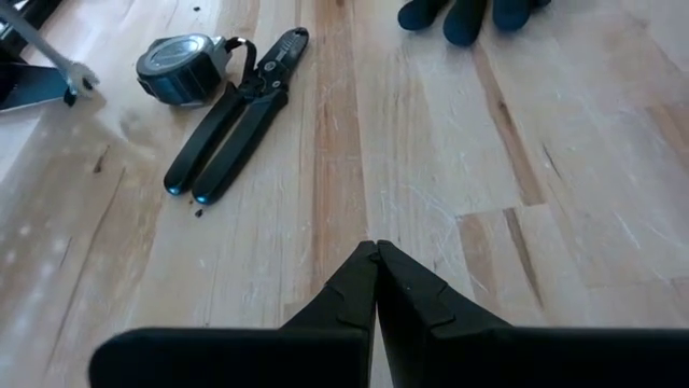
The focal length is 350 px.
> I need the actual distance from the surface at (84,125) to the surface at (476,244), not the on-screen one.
Approx. 32.7 centimeters
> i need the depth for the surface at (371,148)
Approx. 20.8 centimeters
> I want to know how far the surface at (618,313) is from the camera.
Approx. 13.5 centimeters
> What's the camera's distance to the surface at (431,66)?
Approx. 23.4 centimeters
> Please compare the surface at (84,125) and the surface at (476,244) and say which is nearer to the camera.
The surface at (476,244)
